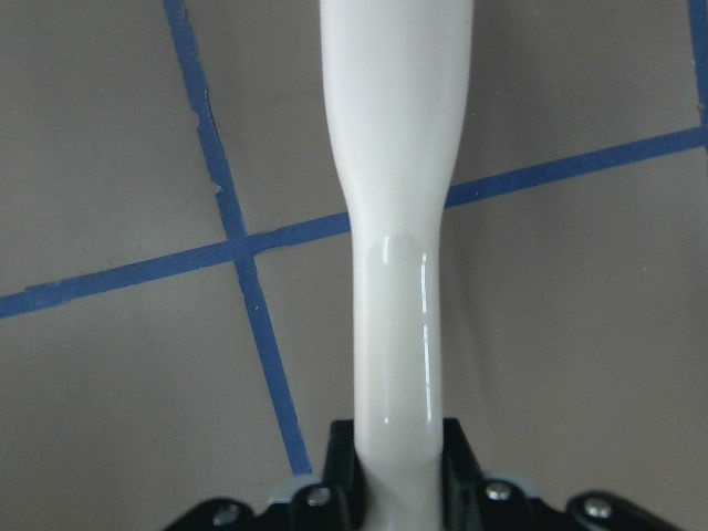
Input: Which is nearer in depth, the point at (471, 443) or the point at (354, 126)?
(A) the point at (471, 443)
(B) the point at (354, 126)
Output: B
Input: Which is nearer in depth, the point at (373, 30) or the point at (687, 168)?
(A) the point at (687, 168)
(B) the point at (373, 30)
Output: B
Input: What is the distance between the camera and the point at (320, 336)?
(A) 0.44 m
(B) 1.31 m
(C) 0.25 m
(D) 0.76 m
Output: C
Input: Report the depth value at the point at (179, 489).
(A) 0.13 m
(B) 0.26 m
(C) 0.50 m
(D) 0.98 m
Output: B
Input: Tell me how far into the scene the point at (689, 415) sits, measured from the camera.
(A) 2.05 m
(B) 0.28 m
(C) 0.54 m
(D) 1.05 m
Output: B
